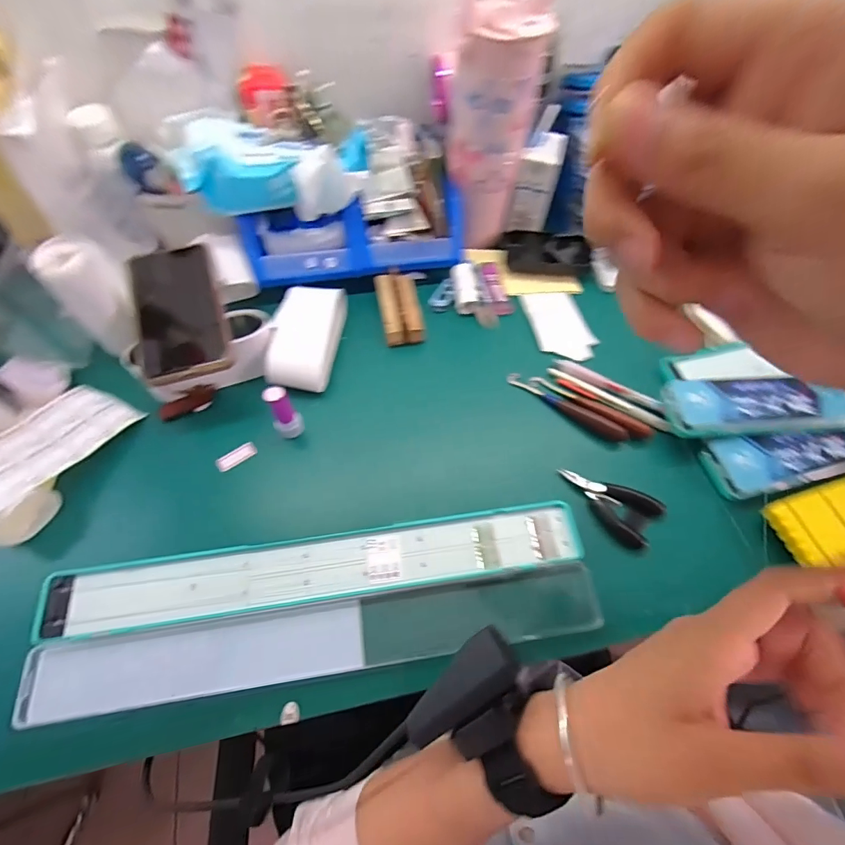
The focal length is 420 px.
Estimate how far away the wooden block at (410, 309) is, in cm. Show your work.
Opposite edges: (402, 274), (418, 343)
Actual span ≈ 8.1 cm
Span in pixels = √((418 - 402)² + (343 - 274)²) = 71 px
Depth = focal length × actual span / span in pixels = 420 × 8.1 / 71 = 47.9 cm
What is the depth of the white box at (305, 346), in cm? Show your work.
Opposite edges: (315, 287), (295, 389)
Actual span ≈ 11.0 cm
Span in pixels = √((315 - 295)² + (389 - 287)²) = 104 px
Depth = focal length × actual span / span in pixels = 420 × 11.0 / 104 = 44.4 cm
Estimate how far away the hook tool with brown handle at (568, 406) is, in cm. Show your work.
Opposite edges: (507, 377), (626, 442)
Actual span ≈ 14.3 cm
Span in pixels = √((626 - 507)² + (442 - 377)²) = 136 px
Depth = focal length × actual span / span in pixels = 420 × 14.3 / 136 = 44.2 cm
